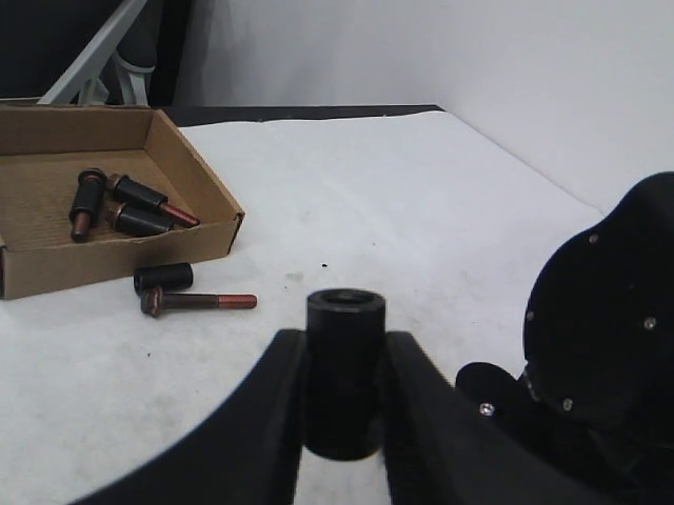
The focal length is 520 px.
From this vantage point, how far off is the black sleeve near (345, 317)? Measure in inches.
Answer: 4.2 inches
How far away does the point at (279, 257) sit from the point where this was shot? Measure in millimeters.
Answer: 417 millimeters
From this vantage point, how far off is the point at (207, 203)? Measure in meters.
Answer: 0.402 meters
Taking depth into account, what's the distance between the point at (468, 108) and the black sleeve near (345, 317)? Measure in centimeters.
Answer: 78.6 centimeters
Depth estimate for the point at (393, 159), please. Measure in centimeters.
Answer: 63.9 centimeters
